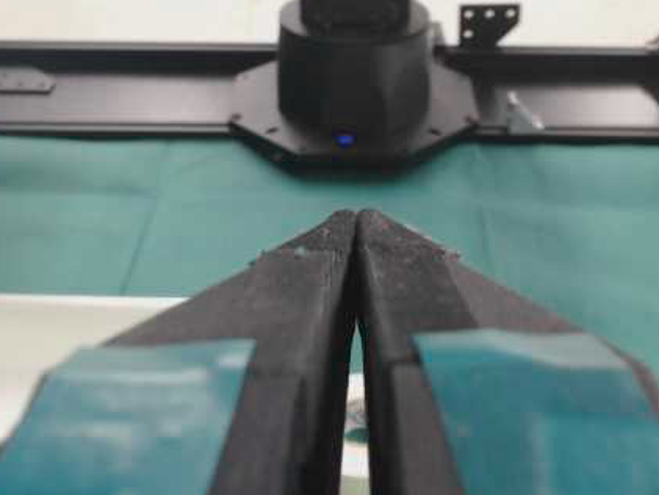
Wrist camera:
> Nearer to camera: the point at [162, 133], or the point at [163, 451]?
The point at [163, 451]
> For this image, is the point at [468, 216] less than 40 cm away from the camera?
No
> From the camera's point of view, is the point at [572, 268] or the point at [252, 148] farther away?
The point at [252, 148]
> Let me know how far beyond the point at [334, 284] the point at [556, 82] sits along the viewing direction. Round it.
80 cm
